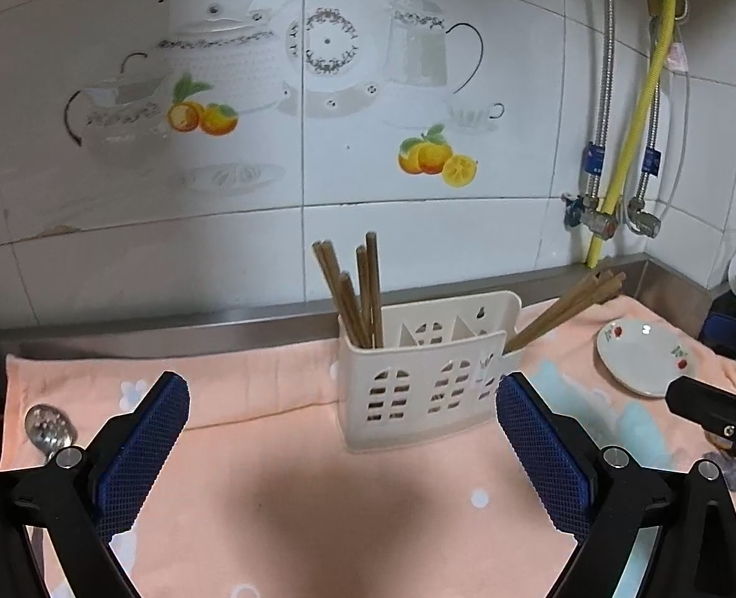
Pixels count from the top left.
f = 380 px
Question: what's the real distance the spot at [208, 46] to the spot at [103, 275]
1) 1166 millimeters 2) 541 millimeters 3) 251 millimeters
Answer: 3

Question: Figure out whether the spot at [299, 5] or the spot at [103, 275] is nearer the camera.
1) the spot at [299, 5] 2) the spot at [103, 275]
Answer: 1

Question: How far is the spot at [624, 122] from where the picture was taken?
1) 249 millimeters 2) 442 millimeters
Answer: 2

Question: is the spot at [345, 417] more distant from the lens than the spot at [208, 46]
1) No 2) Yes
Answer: 2

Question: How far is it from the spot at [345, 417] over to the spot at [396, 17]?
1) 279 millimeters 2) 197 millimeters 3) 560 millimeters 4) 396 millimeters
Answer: 4

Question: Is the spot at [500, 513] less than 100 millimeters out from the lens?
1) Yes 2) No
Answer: 2

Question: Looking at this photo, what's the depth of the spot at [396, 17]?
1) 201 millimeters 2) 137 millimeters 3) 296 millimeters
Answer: 3

